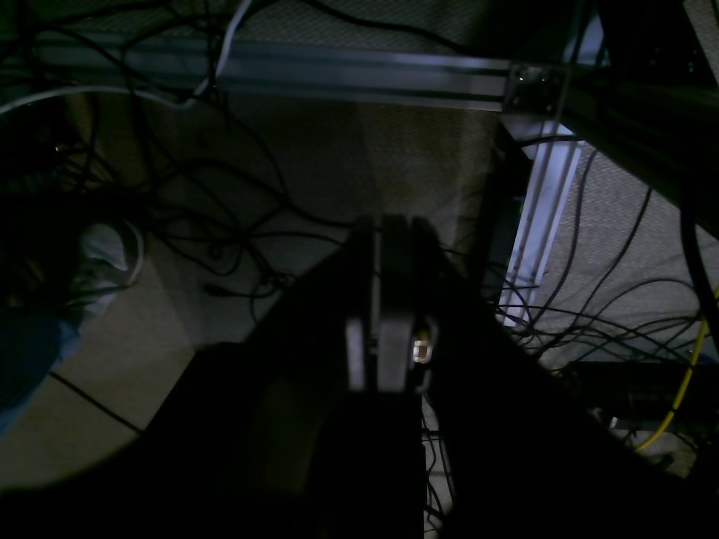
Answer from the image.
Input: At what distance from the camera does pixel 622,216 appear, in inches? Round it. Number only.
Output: 26
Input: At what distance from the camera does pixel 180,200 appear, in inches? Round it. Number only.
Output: 29
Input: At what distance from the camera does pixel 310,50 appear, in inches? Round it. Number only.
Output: 21
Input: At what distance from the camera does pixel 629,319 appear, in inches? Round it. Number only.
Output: 30
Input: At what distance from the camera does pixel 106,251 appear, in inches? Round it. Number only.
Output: 31
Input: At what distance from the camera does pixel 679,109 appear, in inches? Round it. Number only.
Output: 10
